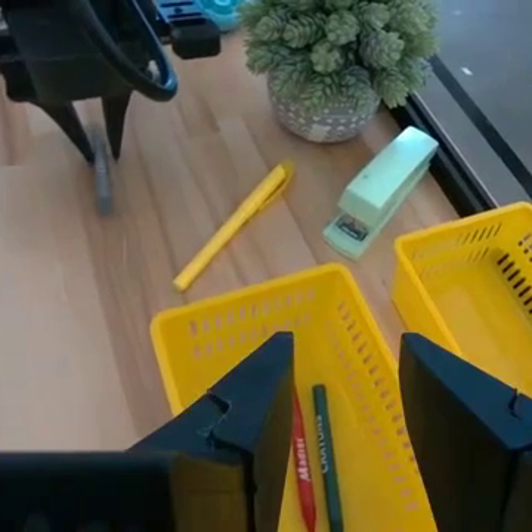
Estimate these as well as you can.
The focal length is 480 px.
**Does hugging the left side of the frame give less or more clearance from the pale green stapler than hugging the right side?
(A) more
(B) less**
(A)

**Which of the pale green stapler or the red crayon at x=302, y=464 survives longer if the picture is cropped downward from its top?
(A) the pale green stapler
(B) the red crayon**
(B)

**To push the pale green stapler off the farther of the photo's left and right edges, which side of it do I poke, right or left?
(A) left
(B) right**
(B)

